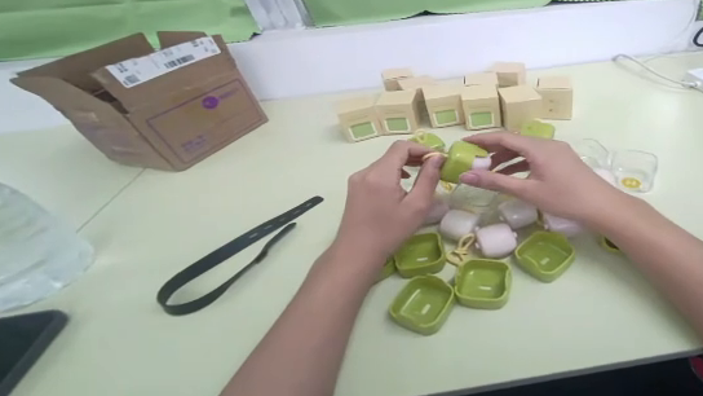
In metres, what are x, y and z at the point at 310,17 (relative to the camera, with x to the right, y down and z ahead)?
(-0.096, -0.446, 0.771)

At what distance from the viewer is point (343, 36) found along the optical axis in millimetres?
716

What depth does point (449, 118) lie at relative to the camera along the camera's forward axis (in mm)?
597

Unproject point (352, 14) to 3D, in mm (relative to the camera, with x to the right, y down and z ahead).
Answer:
(-21, -459, 761)

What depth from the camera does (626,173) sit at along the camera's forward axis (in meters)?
0.40

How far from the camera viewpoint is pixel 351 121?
605mm

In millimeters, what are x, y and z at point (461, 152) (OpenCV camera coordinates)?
(92, -46, 363)

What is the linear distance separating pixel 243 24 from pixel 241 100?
227 millimetres

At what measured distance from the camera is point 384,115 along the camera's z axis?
591mm

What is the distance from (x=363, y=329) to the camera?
402 mm

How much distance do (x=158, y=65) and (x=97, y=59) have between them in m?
0.12

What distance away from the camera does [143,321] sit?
48.6cm

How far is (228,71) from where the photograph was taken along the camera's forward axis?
0.66 metres

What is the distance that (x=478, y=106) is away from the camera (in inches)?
21.40
